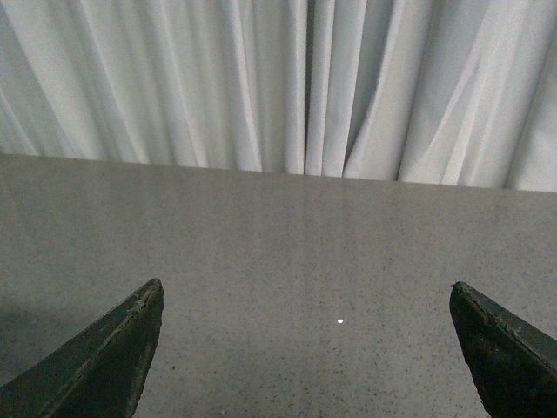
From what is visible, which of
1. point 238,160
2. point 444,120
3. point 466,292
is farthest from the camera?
point 238,160

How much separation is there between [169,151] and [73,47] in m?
0.255

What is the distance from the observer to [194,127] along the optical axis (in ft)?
2.224

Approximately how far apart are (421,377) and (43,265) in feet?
1.586

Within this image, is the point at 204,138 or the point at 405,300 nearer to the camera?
the point at 405,300

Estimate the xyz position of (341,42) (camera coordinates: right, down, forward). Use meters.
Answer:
(0.093, -0.252, 0.508)

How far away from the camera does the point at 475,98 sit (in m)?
0.512

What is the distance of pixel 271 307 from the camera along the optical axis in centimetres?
39.4

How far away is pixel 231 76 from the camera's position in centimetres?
59.2

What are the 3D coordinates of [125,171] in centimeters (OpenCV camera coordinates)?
(-31.9, -8.8, 72.0)

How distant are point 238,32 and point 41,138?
1.763 feet

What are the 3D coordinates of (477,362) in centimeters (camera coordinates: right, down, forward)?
(5.0, 3.8, 8.6)

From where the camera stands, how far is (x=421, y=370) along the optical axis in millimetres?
323

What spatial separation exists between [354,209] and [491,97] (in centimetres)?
26.6

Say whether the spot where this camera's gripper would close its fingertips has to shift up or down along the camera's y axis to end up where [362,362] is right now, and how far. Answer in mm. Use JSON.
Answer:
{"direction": "down", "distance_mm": 121}

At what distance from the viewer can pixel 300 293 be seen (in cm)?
41.3

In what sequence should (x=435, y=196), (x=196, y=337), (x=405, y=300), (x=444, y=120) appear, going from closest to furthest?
(x=196, y=337) → (x=405, y=300) → (x=444, y=120) → (x=435, y=196)

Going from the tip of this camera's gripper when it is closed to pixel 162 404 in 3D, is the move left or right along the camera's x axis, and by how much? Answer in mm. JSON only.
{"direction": "left", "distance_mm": 111}

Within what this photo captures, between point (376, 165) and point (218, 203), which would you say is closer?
point (218, 203)

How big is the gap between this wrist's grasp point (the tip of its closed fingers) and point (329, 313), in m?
0.302

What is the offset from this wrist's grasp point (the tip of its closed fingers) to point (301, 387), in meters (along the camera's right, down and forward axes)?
(0.013, 0.135, 0.213)

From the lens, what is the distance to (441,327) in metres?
0.362

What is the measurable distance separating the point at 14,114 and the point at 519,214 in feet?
3.281

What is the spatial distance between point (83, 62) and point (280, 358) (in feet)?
2.159

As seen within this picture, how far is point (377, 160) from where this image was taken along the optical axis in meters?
0.631

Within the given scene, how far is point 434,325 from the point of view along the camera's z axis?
0.365m

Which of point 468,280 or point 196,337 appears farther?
point 468,280
